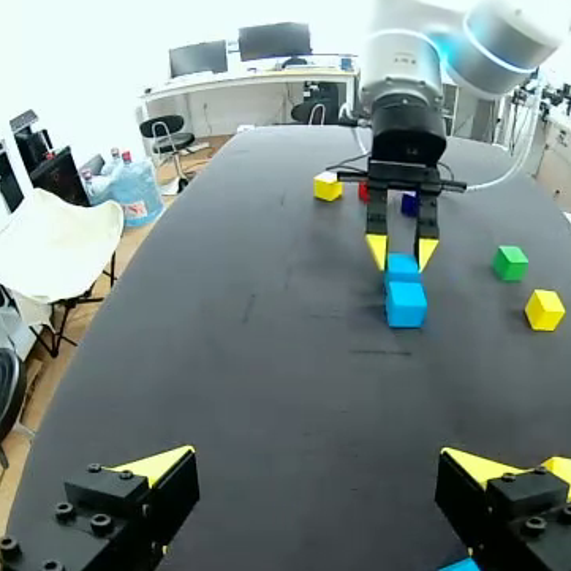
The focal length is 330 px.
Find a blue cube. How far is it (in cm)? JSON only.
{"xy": [404, 296], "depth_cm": 28.7}
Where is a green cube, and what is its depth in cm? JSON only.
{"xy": [510, 260], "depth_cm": 32.3}
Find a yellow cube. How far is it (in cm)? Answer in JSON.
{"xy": [544, 309], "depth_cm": 27.5}
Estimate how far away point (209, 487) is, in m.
0.211
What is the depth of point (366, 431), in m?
0.239
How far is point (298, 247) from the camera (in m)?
0.384
